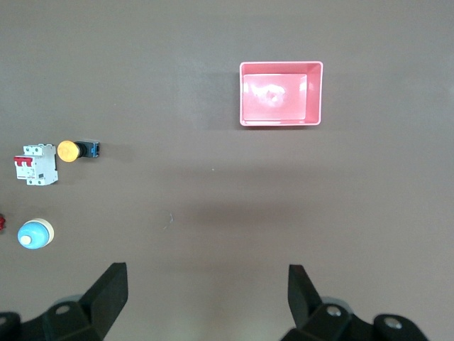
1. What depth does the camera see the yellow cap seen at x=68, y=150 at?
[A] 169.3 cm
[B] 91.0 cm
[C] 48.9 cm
C
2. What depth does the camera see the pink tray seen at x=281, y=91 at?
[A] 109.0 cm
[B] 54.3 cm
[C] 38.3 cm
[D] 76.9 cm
B
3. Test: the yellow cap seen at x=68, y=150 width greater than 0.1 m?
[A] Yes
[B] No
B
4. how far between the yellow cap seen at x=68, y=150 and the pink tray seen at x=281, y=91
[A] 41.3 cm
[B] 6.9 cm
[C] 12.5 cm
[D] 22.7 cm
A
